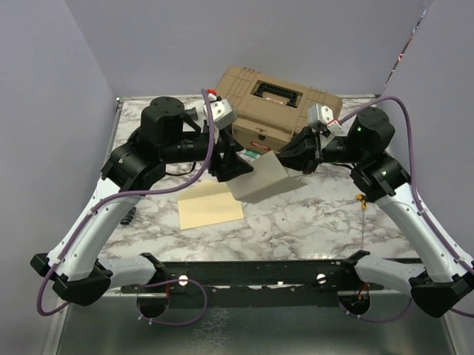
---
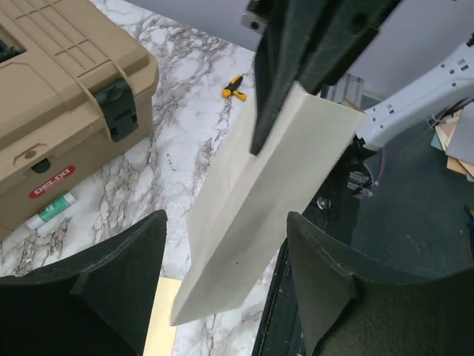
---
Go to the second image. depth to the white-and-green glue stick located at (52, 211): 49.5 cm
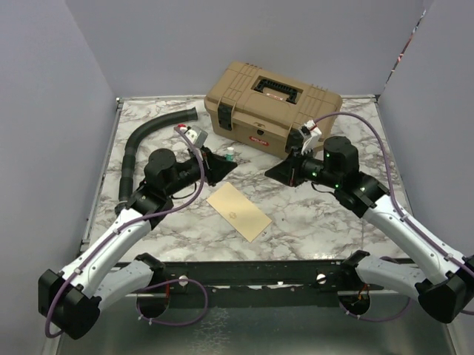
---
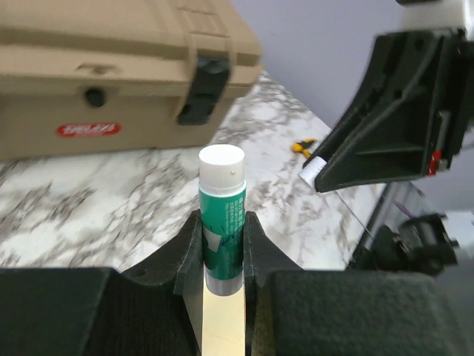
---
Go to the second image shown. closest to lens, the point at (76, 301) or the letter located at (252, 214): the point at (76, 301)
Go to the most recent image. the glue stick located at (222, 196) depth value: 10.9 cm
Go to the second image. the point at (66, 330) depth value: 6.4 cm
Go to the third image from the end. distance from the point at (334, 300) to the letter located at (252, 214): 10.4 cm
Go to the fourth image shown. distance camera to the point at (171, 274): 7.2 cm
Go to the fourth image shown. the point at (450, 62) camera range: 17.9 cm
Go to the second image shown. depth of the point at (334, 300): 7.6 cm
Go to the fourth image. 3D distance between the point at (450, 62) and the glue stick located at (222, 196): 17.5 cm
